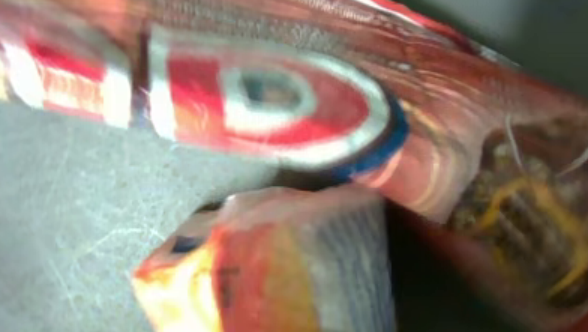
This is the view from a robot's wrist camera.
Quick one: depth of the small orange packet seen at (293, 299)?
It's roughly 0.065 m from the lens.
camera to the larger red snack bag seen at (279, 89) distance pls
About 0.080 m.
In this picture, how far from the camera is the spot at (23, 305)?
I'd estimate 0.129 m.
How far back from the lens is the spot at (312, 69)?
0.079 m from the camera.
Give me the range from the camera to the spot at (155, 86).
0.084 m from the camera.
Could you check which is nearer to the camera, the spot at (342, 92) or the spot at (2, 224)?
The spot at (342, 92) is closer to the camera.
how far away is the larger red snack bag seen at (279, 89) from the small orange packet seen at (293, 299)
My estimate is 0.034 m.
